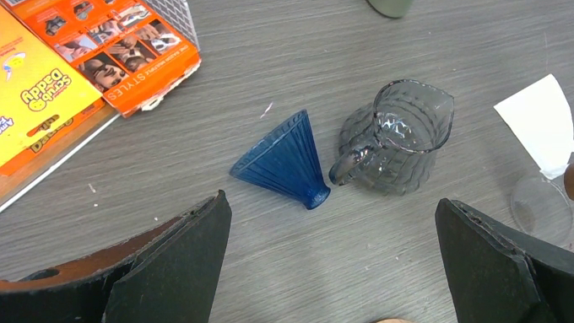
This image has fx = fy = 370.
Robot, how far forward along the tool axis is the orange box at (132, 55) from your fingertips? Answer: 234 millimeters
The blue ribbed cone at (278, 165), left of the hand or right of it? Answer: left
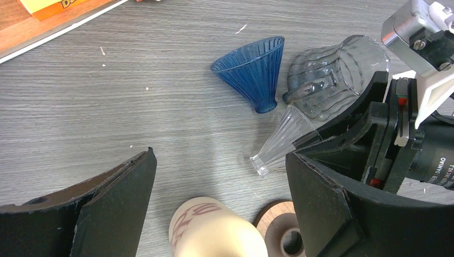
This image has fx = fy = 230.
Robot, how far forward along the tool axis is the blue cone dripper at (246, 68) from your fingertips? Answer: 137 millimeters
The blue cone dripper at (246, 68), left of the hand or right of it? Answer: right
